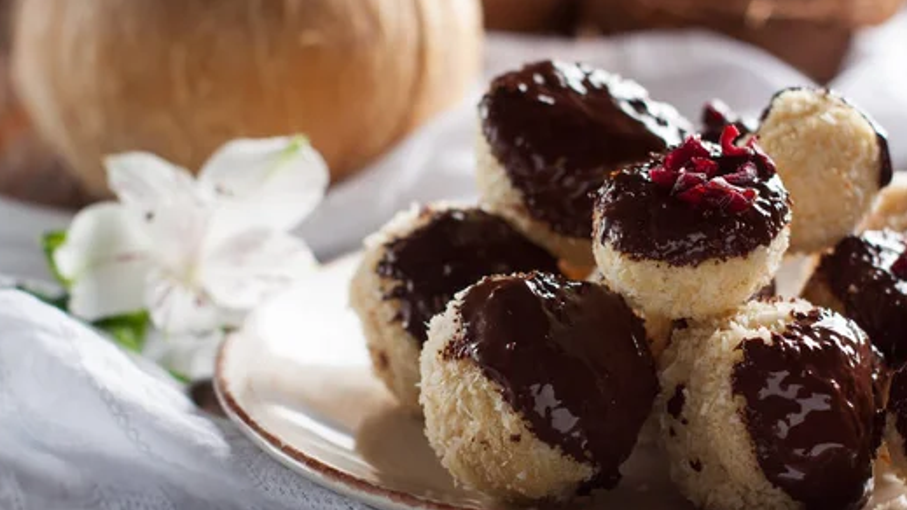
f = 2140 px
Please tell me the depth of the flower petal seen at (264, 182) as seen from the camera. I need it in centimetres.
Close to 42.0 cm.
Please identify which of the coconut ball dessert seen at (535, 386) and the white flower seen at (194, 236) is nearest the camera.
That's the coconut ball dessert.
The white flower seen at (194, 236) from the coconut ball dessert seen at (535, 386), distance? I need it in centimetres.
~11.5 cm
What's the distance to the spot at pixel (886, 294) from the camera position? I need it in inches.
About 13.9 in from the camera.
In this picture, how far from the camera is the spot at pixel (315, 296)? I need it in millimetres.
I'd estimate 413 mm.
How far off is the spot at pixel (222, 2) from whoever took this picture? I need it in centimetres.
The spot at pixel (222, 2) sits about 47.9 cm away.
